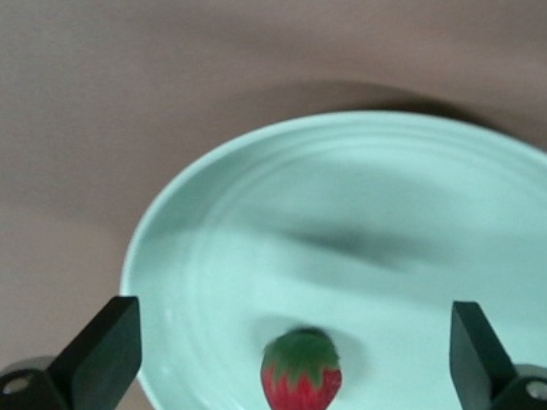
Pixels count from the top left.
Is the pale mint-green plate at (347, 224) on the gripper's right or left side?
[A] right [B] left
A
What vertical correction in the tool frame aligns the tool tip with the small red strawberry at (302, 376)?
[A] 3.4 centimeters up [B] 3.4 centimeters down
B
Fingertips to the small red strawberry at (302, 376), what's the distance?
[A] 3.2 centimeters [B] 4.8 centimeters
B
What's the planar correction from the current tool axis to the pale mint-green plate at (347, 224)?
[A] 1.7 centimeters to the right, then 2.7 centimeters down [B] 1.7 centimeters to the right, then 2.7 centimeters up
B
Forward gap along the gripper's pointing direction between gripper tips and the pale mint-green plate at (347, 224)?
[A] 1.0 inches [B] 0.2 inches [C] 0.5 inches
A
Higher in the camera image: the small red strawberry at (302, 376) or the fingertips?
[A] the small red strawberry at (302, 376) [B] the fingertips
B
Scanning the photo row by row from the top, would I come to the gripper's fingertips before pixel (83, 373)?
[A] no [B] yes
B
